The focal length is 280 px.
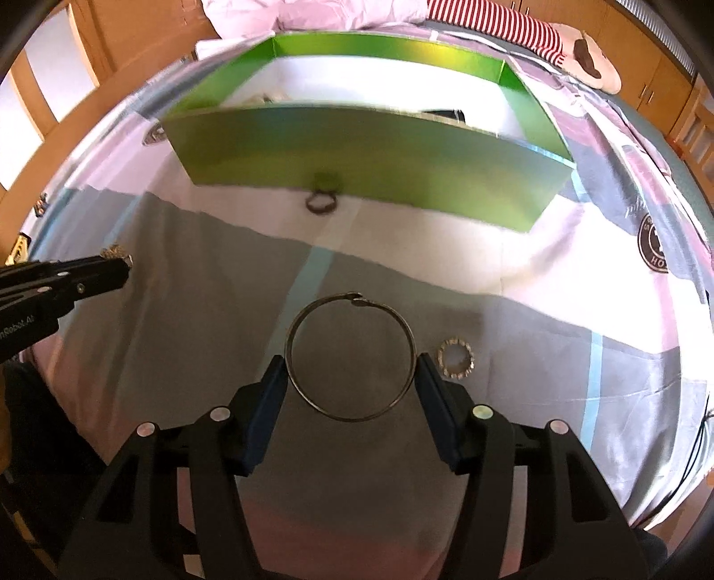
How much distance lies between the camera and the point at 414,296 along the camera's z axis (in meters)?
0.154

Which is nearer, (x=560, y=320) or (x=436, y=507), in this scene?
(x=436, y=507)

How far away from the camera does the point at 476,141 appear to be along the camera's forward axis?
0.120 metres

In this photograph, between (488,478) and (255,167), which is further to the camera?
(255,167)

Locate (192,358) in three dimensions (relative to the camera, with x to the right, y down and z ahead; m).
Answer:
(-0.094, 0.039, 0.138)

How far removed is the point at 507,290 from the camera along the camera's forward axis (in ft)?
0.509

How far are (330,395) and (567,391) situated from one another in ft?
0.489

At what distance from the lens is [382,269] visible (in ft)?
0.529

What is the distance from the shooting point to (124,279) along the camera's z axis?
12.5 cm

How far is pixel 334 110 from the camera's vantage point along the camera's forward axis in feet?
0.400

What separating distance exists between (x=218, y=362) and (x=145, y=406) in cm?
6.3

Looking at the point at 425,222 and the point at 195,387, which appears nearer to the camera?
the point at 195,387

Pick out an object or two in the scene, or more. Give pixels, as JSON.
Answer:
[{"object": "thin metal bangle", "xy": [350, 357]}, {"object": "striped plush toy", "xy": [535, 31]}, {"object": "small beaded ring", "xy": [454, 359]}, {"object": "small dark ring", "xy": [321, 203]}]

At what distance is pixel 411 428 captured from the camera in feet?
0.409

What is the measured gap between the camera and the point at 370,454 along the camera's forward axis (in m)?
0.119

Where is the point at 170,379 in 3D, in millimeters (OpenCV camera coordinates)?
(-108, 53, 132)

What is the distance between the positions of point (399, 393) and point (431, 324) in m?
0.042

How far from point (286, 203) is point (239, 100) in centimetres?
14.8
